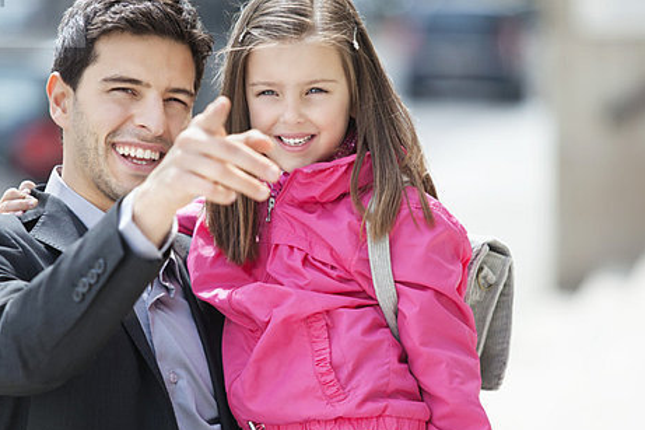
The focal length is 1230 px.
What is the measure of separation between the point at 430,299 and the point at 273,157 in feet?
1.81

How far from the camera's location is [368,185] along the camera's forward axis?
9.19ft

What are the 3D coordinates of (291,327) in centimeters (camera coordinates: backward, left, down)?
(-266, 7, 24)

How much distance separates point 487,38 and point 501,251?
62.2 ft

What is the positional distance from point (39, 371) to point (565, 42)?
7.80m

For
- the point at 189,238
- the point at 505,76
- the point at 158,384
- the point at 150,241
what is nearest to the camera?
the point at 150,241

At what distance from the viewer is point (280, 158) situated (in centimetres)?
290

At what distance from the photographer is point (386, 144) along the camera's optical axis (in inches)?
111

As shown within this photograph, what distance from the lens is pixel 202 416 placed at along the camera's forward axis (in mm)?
2673

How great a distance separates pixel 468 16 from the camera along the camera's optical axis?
21466mm

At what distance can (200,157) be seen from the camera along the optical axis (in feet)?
6.68

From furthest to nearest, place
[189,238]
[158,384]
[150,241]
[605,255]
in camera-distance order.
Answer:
[605,255] > [189,238] > [158,384] > [150,241]

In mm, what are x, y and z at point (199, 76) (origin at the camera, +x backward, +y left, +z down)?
(-3020, 303, -341)

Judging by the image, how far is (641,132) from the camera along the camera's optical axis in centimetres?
934

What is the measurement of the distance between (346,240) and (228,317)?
0.31 m

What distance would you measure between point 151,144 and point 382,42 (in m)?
27.8

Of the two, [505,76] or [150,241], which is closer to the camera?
[150,241]

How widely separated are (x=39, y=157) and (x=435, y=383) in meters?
7.00

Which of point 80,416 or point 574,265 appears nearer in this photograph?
point 80,416

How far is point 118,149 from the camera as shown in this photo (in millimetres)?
2841

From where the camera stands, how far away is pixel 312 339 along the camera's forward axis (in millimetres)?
2662

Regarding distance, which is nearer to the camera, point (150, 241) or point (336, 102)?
point (150, 241)

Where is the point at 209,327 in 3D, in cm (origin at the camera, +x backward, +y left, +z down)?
(-280, 26, 26)
